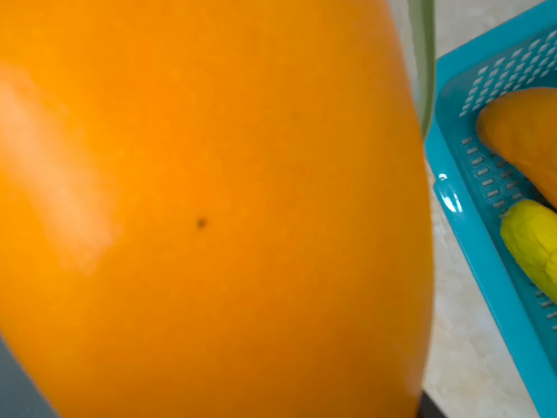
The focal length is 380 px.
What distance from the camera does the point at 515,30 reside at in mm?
213

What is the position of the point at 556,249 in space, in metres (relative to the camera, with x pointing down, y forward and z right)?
(0.025, 0.268, 0.190)

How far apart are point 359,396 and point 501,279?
0.656ft

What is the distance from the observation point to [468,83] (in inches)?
9.56

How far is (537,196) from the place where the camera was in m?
0.306

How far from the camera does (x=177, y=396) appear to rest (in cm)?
5.1

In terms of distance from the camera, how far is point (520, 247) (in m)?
0.282

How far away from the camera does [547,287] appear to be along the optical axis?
0.281 m

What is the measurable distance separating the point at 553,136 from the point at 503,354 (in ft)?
0.559

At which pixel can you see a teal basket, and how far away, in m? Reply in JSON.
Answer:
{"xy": [444, 185], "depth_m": 0.225}

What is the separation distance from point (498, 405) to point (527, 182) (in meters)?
0.172

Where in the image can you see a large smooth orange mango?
[177, 180]

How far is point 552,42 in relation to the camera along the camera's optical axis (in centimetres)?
23.8

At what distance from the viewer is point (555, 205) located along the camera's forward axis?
27.7 cm

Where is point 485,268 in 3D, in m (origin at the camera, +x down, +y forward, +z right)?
(0.031, 0.224, 0.118)
